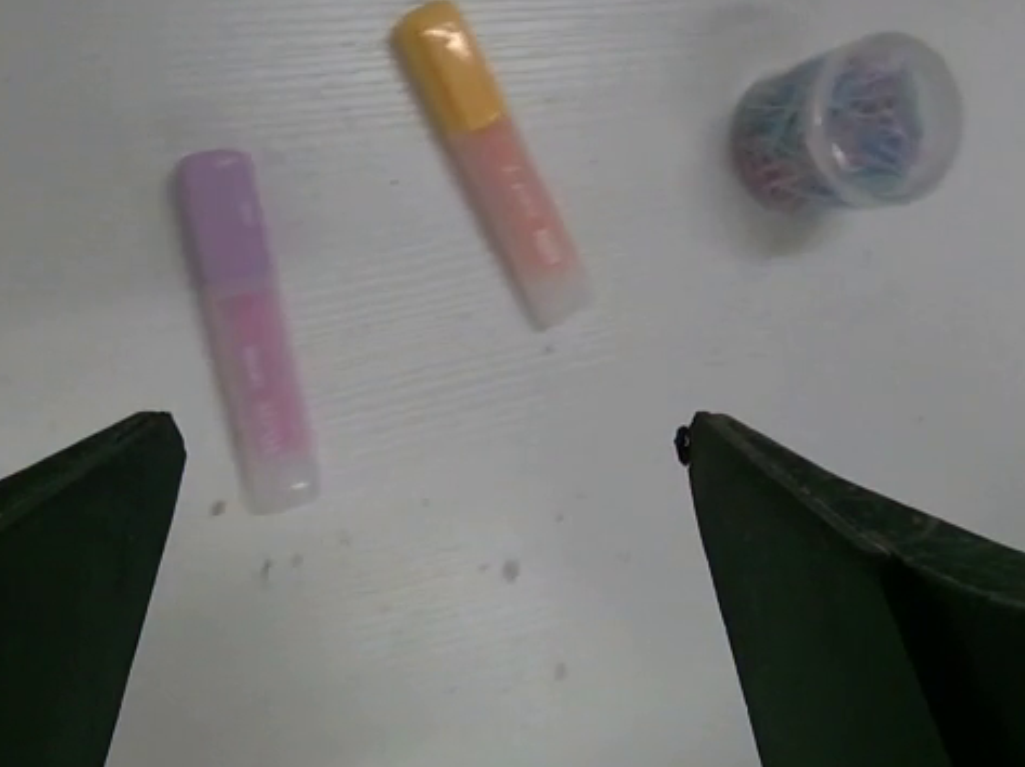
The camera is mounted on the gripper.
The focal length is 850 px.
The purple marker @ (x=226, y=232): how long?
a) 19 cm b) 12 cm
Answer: b)
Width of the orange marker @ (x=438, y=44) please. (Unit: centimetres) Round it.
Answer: 2 cm
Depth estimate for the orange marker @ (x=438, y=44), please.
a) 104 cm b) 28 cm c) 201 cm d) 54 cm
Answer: b)
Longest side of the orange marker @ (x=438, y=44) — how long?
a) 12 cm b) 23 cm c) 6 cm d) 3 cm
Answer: a)
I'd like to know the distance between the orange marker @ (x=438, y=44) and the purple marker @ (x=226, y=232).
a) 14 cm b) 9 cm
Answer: b)
